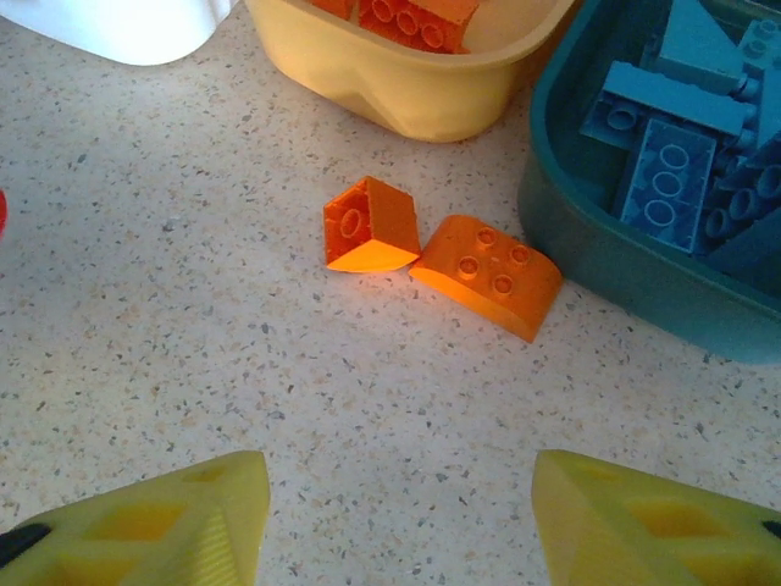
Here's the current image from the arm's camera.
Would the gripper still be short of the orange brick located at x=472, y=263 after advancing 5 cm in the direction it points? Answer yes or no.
Yes.
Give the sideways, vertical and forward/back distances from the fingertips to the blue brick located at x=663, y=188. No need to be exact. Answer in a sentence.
In gripper coordinates, the offset from the fingertips to the blue brick located at x=663, y=188 is 12 cm to the right, 2 cm up and 15 cm forward.
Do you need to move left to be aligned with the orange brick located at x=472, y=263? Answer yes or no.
No.
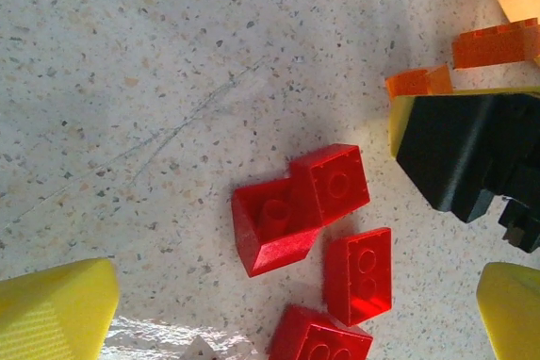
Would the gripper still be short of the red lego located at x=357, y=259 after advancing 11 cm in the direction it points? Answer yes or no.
No.
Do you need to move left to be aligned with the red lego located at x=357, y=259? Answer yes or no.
No.
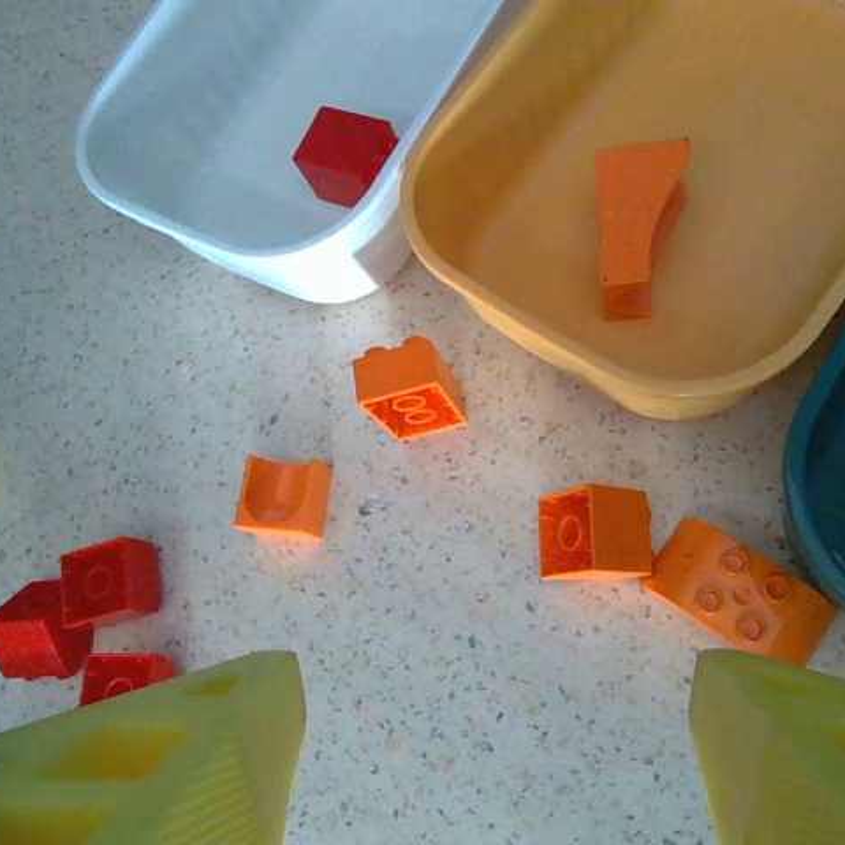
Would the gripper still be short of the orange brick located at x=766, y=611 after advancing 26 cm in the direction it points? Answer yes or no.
No.
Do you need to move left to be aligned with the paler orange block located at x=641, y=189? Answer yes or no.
No.
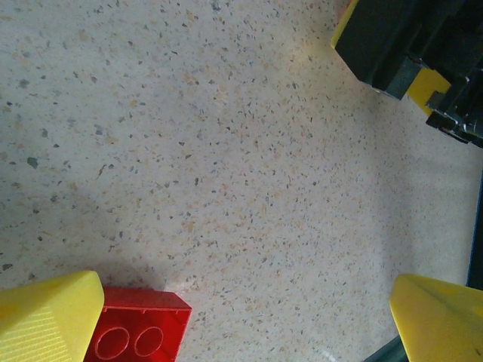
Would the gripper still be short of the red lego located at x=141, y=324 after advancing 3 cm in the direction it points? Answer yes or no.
No.
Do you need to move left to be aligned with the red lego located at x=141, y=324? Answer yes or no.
Yes.
